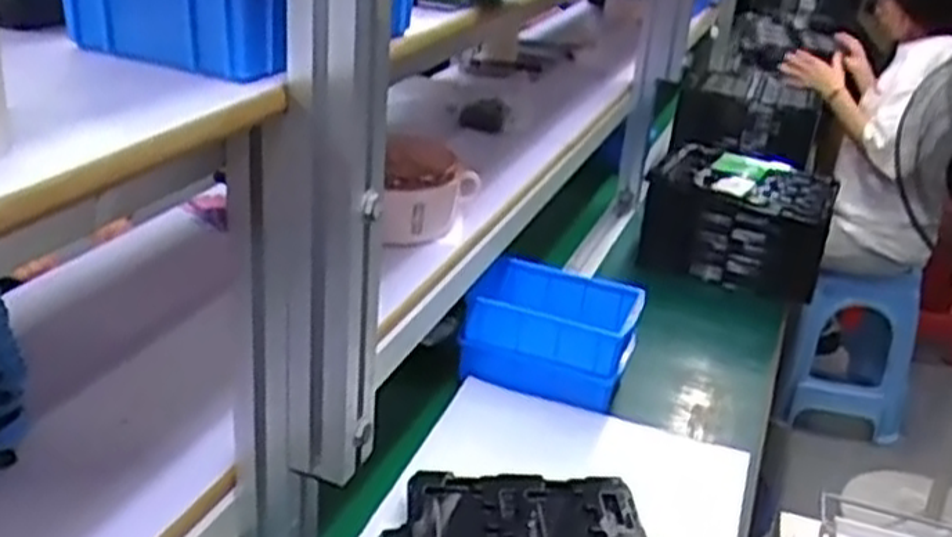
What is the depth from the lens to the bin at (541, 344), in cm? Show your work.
Edges: (465, 313), (632, 352)
True size parallel to the image plane ≈ 21.4 cm
Apparent size = √((632 − 465)² + (352 − 313)²) = 171 px
Focal length ≈ 950 px
Depth = focal length × true size / apparent size = 950 × 21.4 / 171 = 118.9 cm
